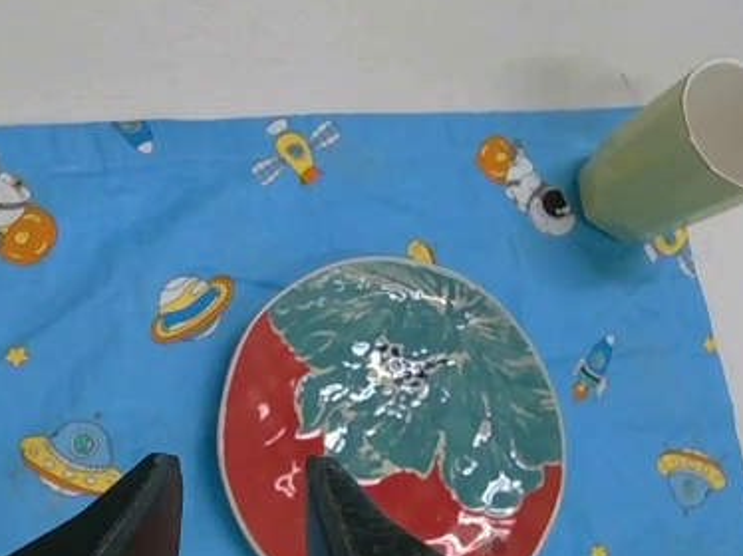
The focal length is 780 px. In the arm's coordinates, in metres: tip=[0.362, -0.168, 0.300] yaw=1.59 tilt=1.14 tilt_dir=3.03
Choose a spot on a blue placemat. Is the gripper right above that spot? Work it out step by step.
Blue placemat: at (52, 284)
Going straight down, the gripper lands at: (116, 537)
Offset right in the picture ≈ -0.041 m
Offset up in the picture ≈ 0.136 m
Picture right, in the arm's axes = (cos(yaw), sin(yaw)) = (cos(1.59), sin(1.59)) = (-0.019, 1.000)
Picture up, in the arm's axes = (-sin(yaw), cos(yaw)) = (-1.000, -0.019)
Move = offset right · picture right + offset up · picture up = -0.041 · (-0.019, 1.000) + 0.136 · (-1.000, -0.019) = (-0.135, -0.044) m
Goal = tip + move = (0.362, -0.168) + (-0.135, -0.044) = (0.227, -0.212) m
Distance to move = √((-0.135)² + (-0.044)²) = 0.142 m
Lined up (within 0.02 m)? 0.142 ≥ 0.02, so no
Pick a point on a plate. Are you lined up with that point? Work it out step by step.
Plate: at (388, 366)
Going straight down, the gripper lands at: (116, 537)
Offset right in the picture ≈ 0.155 m
Offset up in the picture ≈ 0.102 m
Picture right, in the arm's axes = (cos(yaw), sin(yaw)) = (cos(1.59), sin(1.59)) = (-0.019, 1.000)
Picture up, in the arm's axes = (-sin(yaw), cos(yaw)) = (-1.000, -0.019)
Move = offset right · picture right + offset up · picture up = 0.155 · (-0.019, 1.000) + 0.102 · (-1.000, -0.019) = (-0.105, 0.153) m
Goal = tip + move = (0.362, -0.168) + (-0.105, 0.153) = (0.257, -0.015) m
Distance to move = √((-0.105)² + 0.153²) = 0.186 m
Lined up (within 0.02 m)? 0.186 ≥ 0.02, so no
